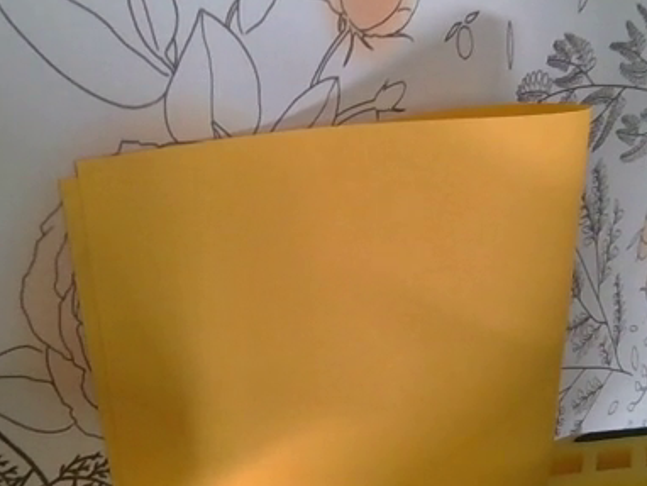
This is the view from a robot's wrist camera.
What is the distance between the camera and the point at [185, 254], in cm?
8.7 cm, roughly.
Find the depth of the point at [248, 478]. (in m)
It's about 0.100 m away.
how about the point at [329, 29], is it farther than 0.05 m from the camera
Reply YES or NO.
YES
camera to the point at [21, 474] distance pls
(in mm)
That's 77 mm.
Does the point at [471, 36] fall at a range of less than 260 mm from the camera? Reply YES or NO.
YES
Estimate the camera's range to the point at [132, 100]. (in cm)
Maybe 7.9 cm.
